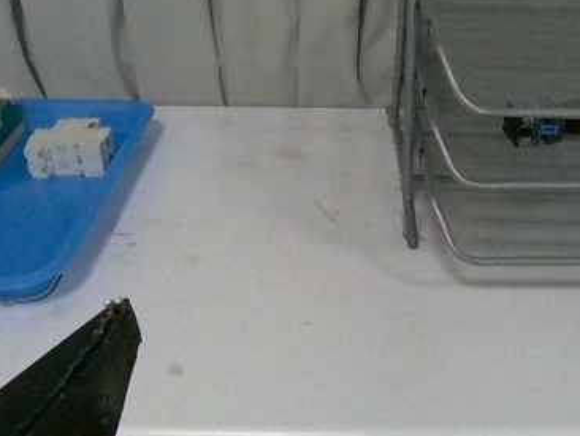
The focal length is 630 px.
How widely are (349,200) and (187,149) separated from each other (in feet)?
0.67

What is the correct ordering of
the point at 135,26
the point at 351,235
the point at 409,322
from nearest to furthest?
the point at 409,322 → the point at 351,235 → the point at 135,26

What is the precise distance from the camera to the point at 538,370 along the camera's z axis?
1.351ft

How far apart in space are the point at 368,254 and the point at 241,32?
0.980 feet

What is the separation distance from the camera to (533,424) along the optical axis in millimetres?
378

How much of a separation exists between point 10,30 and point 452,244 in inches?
20.66

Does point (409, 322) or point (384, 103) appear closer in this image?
point (409, 322)

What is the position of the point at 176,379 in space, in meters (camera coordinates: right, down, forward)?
(-0.072, 0.103, 0.417)

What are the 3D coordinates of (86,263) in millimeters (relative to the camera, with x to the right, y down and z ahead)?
(-162, 36, 518)

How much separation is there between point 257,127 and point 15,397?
0.68 metres

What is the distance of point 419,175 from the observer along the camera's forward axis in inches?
22.79

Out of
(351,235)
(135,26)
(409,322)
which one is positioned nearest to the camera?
(409,322)

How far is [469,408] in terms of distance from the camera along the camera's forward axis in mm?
390

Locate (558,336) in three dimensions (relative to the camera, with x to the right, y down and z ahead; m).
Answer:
(0.187, 0.083, 0.435)

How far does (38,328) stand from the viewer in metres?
0.46

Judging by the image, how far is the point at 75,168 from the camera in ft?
2.08

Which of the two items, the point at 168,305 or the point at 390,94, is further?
the point at 390,94

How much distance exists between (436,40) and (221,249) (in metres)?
0.24

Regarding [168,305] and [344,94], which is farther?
[344,94]

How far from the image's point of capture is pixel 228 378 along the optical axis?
41.7 cm

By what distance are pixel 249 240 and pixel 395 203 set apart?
141 millimetres

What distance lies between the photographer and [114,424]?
0.10 meters

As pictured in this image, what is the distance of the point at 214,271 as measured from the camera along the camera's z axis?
50.6 centimetres
